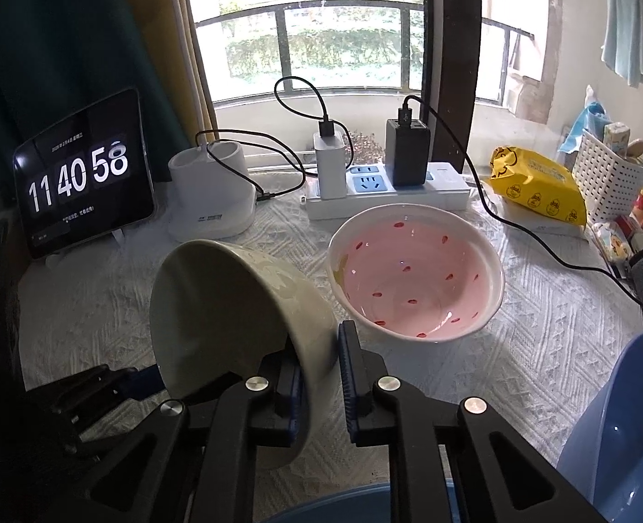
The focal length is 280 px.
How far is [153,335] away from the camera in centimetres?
14.3

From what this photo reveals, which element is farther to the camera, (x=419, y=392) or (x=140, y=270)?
(x=140, y=270)

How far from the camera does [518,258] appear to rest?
0.779ft

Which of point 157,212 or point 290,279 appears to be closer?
point 290,279

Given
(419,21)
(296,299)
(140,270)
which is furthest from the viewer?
(419,21)

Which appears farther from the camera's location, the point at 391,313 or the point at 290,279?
the point at 391,313

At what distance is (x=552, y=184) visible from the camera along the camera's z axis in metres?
0.224

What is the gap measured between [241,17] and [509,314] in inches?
74.60

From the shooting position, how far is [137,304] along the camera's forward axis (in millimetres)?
227

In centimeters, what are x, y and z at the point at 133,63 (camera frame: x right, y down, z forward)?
(-21.9, -22.8, 21.2)

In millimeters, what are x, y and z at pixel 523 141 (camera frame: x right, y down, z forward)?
(1481, -866, 1544)

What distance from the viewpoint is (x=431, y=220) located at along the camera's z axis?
0.697 feet

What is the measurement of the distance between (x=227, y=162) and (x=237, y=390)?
0.835 feet

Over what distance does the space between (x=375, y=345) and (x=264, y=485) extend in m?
0.124

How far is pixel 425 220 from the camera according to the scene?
215mm

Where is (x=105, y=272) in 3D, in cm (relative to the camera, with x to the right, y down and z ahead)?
(-24.9, 1.5, 25.6)

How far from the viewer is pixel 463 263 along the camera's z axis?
0.200 metres

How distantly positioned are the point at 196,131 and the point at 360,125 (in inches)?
59.19

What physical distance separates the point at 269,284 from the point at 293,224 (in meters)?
0.200

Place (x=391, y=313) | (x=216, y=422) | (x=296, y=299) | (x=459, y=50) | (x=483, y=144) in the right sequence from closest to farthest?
(x=216, y=422) → (x=296, y=299) → (x=391, y=313) → (x=459, y=50) → (x=483, y=144)

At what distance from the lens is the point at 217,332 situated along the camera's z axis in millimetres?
157

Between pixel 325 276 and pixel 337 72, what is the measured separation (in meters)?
1.722

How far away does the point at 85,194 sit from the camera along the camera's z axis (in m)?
0.264
